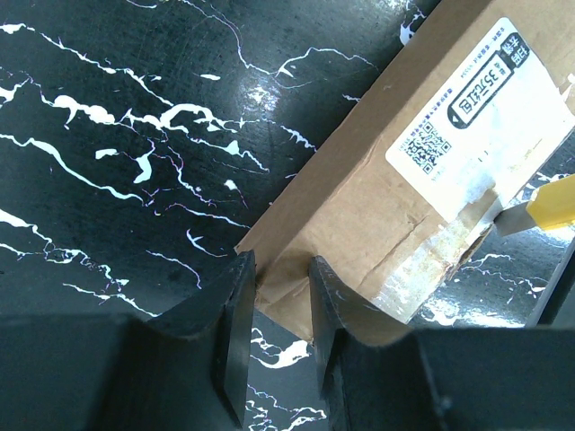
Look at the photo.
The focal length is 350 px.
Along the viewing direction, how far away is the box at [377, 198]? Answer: Roughly 5.8 inches from the viewpoint.
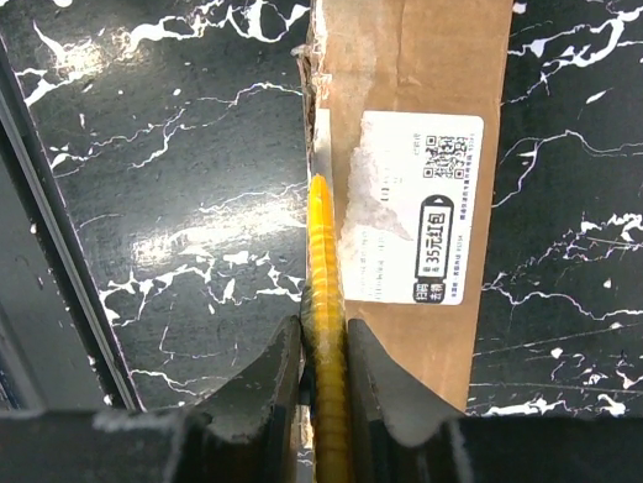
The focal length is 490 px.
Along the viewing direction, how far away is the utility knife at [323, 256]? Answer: Roughly 6.1 inches from the viewpoint.
